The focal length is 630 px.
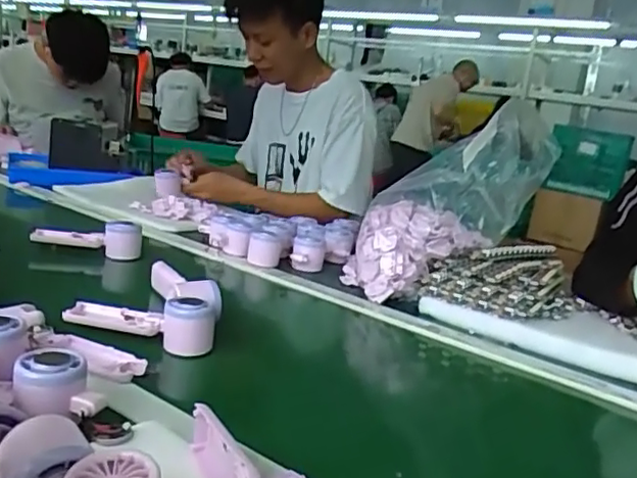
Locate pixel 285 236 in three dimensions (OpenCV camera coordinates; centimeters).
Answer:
(-6.0, -0.5, 113.4)

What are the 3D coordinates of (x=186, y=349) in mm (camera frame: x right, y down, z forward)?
(-146, 122, 690)

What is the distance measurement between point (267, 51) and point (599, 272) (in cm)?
83.8

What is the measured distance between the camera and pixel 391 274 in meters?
0.95

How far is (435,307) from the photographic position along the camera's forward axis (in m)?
0.91

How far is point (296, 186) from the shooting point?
1434mm

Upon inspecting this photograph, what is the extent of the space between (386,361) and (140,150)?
1.11m

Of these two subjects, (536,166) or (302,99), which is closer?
(536,166)

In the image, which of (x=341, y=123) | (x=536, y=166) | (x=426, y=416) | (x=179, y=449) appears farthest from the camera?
(x=341, y=123)

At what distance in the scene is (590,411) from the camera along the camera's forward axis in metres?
0.89

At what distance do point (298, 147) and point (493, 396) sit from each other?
2.450 ft

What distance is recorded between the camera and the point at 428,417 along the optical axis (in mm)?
990

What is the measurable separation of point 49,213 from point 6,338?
815 mm

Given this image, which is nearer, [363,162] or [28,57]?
[363,162]

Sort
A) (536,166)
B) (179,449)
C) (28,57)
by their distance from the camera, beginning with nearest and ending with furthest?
(179,449)
(536,166)
(28,57)

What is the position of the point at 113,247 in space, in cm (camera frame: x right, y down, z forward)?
(-32.5, 1.4, 99.6)

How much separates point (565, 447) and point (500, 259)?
292 mm

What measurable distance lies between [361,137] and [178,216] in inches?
16.46

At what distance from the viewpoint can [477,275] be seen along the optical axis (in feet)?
2.94

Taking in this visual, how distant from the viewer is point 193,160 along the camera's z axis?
4.460 ft

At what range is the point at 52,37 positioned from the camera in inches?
80.13

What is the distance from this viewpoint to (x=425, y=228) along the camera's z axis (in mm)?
928

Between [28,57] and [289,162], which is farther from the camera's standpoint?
[28,57]
